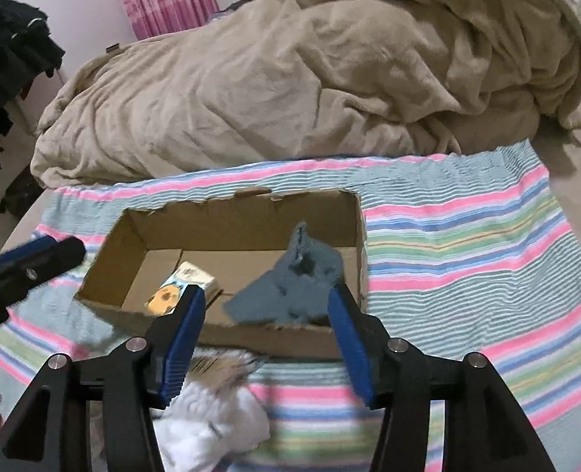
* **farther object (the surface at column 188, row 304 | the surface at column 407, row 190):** the surface at column 407, row 190
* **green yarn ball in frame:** no
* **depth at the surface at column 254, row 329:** 6.6 inches
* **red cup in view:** no
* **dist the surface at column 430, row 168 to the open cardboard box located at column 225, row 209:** 9.6 inches
